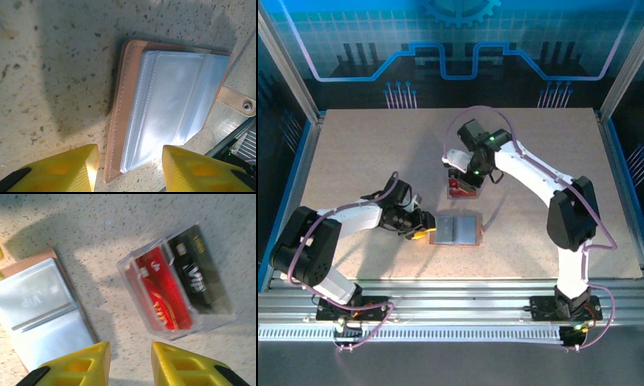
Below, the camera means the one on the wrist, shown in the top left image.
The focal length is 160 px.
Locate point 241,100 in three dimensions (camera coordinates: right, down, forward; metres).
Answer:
(0.136, 0.006, 0.185)

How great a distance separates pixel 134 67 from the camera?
0.289ft

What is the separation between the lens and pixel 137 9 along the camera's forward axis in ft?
0.266

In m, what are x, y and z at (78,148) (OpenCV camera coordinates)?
(-0.027, 0.028, 0.083)

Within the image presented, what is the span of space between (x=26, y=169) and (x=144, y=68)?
0.073m

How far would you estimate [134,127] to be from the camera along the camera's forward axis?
10.6 centimetres

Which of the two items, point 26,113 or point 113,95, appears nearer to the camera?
point 26,113

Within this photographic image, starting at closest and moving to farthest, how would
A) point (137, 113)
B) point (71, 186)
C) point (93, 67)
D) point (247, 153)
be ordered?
point (71, 186) → point (93, 67) → point (137, 113) → point (247, 153)

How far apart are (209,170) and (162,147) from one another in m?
0.079

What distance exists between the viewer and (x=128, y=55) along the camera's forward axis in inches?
3.30

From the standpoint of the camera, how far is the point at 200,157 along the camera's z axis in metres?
0.072

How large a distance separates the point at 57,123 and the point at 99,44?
0.148ft

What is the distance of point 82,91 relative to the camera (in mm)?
81

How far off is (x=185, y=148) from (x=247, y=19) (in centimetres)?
17.7

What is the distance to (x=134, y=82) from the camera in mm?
92

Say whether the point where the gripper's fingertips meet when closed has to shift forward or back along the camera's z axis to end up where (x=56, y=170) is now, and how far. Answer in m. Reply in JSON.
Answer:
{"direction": "back", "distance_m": 0.024}

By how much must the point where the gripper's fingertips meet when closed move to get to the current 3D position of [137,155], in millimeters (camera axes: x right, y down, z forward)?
(6, 13, 29)

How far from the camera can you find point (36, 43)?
0.059 m

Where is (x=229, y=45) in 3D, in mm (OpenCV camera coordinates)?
(114, -57, 173)

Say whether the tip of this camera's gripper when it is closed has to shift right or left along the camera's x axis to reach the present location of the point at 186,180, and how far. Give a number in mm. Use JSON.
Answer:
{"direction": "right", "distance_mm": 20}

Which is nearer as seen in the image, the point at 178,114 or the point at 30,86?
the point at 30,86

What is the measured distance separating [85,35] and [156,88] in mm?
54

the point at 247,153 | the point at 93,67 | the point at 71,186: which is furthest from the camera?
the point at 247,153

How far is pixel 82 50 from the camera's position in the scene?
2.82 inches

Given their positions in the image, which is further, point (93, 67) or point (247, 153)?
point (247, 153)

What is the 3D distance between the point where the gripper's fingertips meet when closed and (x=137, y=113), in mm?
25

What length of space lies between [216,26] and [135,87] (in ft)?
0.345
